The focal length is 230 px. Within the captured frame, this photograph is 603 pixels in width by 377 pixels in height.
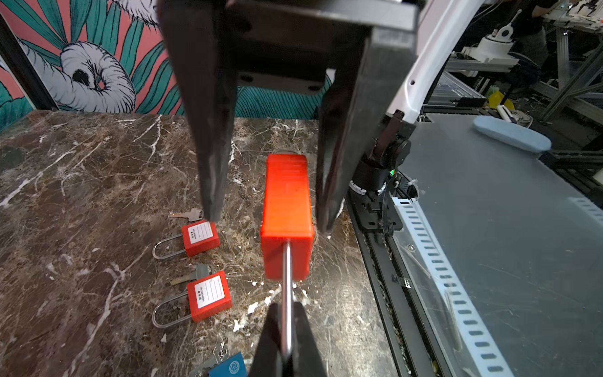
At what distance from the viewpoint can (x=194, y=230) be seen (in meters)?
0.318

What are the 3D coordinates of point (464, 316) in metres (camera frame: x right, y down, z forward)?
(0.205, 0.151, 0.307)

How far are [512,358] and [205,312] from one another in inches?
13.89

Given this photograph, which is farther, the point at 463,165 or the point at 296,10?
the point at 463,165

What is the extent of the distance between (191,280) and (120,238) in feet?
0.431

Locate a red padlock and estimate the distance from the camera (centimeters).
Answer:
(286, 213), 9.0 centimeters

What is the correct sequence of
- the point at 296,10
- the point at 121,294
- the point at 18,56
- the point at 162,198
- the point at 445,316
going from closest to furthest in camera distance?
the point at 296,10
the point at 121,294
the point at 445,316
the point at 162,198
the point at 18,56

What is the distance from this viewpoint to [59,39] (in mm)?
478

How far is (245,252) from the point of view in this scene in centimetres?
32.9

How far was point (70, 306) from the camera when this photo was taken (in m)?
0.252

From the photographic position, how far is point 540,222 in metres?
0.438

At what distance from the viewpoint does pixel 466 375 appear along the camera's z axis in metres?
0.263

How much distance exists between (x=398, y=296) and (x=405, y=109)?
23.5cm

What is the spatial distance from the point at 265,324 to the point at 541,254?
50.0 centimetres

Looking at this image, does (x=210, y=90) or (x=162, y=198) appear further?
(x=162, y=198)

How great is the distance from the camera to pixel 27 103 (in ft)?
1.699

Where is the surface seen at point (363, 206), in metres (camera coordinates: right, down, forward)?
(0.106, 0.029, 0.407)

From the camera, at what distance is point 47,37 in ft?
1.546
